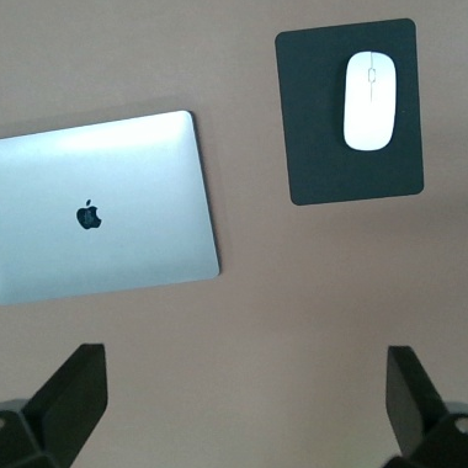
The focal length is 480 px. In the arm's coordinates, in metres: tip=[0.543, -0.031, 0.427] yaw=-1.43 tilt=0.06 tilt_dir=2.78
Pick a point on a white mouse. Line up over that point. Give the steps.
White mouse: at (368, 104)
Going straight down, the gripper lands at: (278, 190)
Error right in the image ≈ 0.104 m
Error up in the image ≈ 0.102 m
Image right, in the arm's axes = (cos(yaw), sin(yaw)) = (cos(-1.43), sin(-1.43)) = (0.140, -0.990)
Image up, in the arm's axes = (-sin(yaw), cos(yaw)) = (0.990, 0.140)
Move = error right × image right + error up × image up = 0.104 × (0.140, -0.990) + 0.102 × (0.990, 0.140) = (0.116, -0.089) m
Goal = tip + move = (0.543, -0.031) + (0.116, -0.089) = (0.659, -0.120) m
Length of the move = √(0.116² + (-0.089)²) = 0.146 m
Lined up before the move (within 0.02 m)? 0.146 ≥ 0.02, so no
